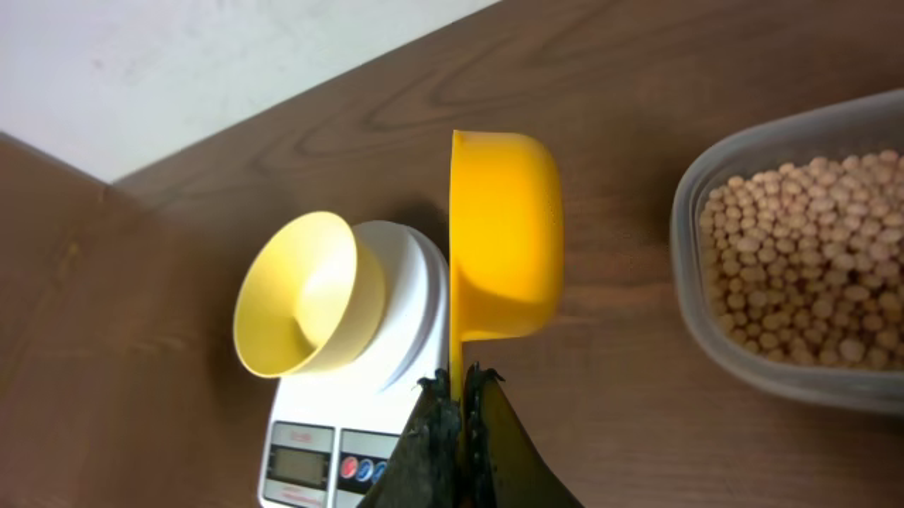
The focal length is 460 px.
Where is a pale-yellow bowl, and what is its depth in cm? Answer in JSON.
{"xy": [312, 295], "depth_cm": 36.2}
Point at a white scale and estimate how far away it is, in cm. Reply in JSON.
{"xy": [343, 408], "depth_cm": 32.3}
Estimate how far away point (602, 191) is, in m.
0.32
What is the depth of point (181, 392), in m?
0.48
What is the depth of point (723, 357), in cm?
17.7
